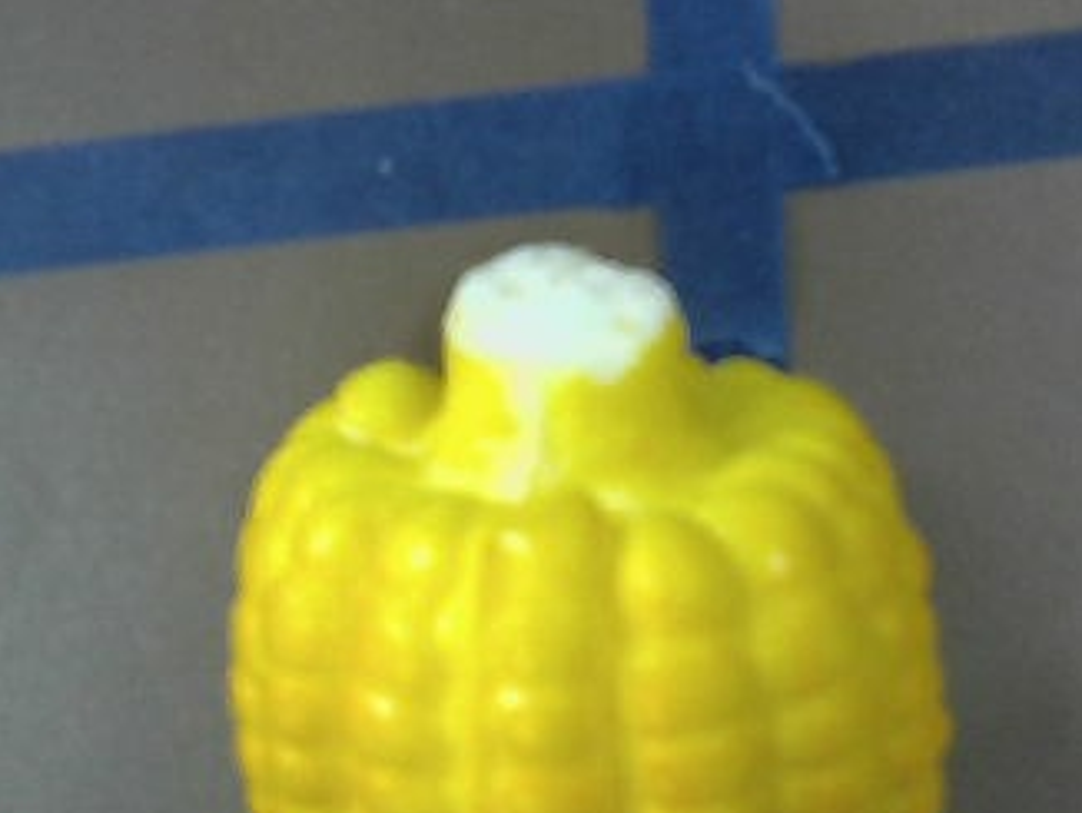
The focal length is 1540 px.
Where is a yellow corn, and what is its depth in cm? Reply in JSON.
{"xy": [592, 725], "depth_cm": 9.4}
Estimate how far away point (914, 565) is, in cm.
10.4
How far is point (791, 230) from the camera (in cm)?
12.4
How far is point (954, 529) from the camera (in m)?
0.133
